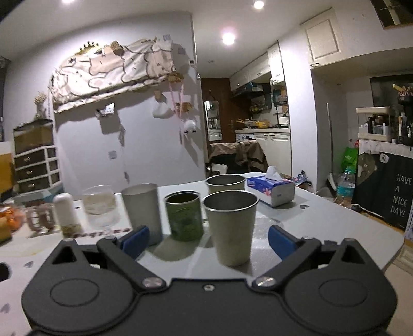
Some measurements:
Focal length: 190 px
Set the gripper width for the cream metal cup @ x=231, y=227: how wide is it?
Answer:
65 mm.
Straight-line distance, the tissue box @ x=271, y=189 to the cream metal cup @ x=231, y=227?
Answer:
243 mm.
Which one is closer up, the cream metal cup @ x=231, y=227 or the tissue box @ x=271, y=189?
Answer:
The cream metal cup.
